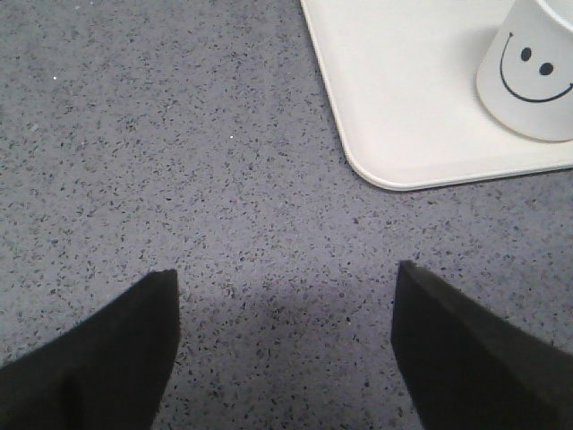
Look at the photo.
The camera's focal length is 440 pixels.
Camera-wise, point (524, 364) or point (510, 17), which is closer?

Point (524, 364)

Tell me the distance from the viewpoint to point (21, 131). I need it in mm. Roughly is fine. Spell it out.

Two hundred ninety millimetres

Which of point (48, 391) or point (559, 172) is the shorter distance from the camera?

Point (48, 391)

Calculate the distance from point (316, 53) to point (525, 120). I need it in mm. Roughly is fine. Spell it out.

One hundred forty-eight millimetres

